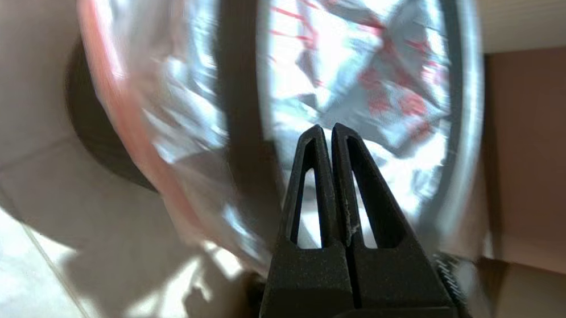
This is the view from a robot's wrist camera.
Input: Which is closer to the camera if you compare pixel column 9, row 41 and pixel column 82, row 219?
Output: pixel column 9, row 41
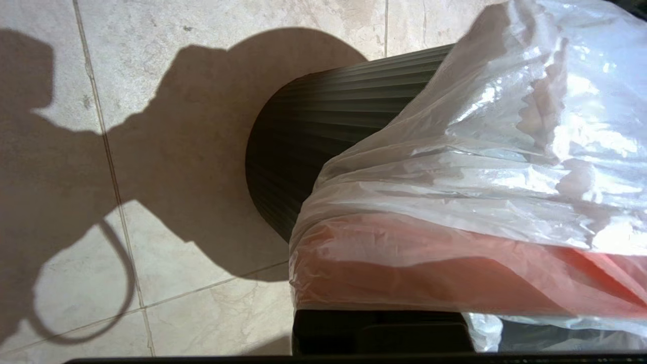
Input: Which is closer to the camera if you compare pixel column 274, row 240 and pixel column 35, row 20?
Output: pixel column 35, row 20
